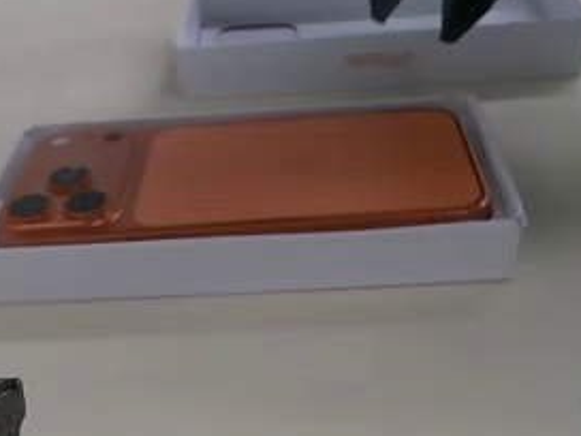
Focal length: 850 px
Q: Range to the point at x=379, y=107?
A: 32.1 centimeters
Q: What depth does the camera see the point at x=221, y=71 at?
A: 38.5 centimeters
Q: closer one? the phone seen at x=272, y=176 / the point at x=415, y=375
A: the point at x=415, y=375
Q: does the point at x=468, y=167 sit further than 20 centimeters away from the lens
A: yes
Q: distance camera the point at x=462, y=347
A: 23.2 centimeters
